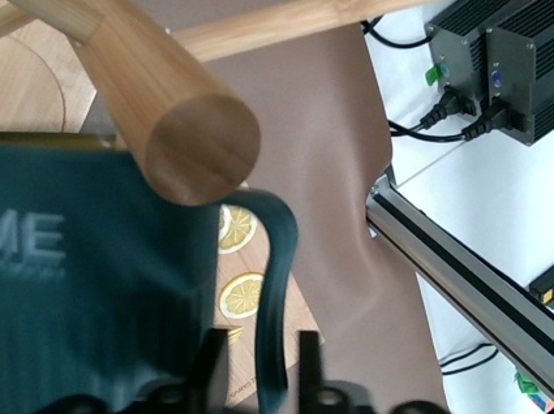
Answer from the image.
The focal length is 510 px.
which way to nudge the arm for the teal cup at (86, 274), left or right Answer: left
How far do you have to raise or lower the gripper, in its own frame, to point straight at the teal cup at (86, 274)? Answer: 46 mm up
